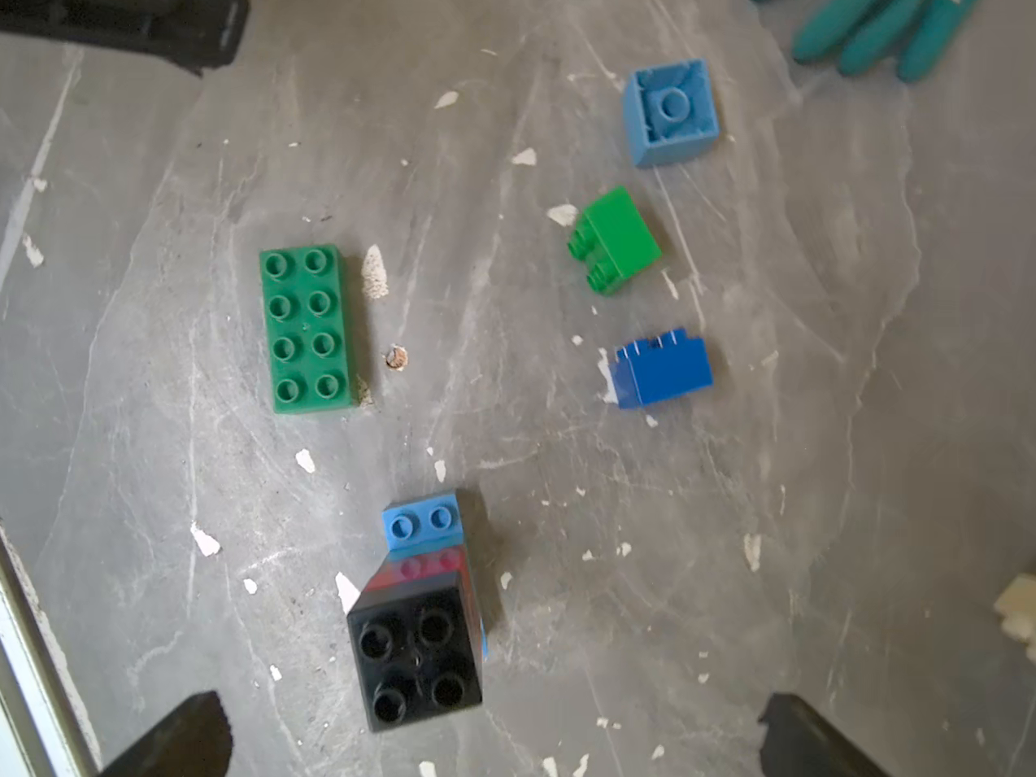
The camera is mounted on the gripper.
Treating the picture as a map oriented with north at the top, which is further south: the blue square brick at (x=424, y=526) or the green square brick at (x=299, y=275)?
the blue square brick

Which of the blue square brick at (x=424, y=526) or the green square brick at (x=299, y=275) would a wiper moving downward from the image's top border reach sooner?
the green square brick

